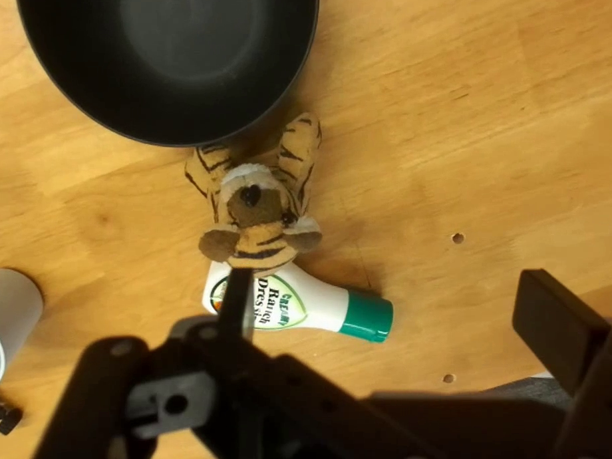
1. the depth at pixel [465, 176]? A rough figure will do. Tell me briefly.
Its depth is about 38 cm.
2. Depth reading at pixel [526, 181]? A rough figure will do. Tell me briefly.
It's roughly 39 cm from the lens.
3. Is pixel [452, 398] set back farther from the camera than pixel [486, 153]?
no
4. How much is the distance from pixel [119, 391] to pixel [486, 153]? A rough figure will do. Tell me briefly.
The distance is about 35 cm.
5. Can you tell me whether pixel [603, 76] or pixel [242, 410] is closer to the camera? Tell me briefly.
The nearer one is pixel [242, 410].
